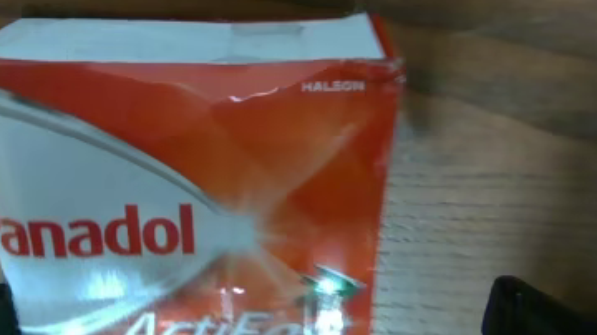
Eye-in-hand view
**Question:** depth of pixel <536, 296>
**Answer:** ~9.0 centimeters.

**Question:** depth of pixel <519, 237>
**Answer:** ~13.8 centimeters.

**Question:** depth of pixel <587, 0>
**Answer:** ~11.4 centimeters.

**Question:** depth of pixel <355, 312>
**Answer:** ~9.0 centimeters.

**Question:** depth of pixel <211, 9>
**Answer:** ~10.5 centimeters.

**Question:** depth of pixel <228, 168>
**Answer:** ~7.7 centimeters.

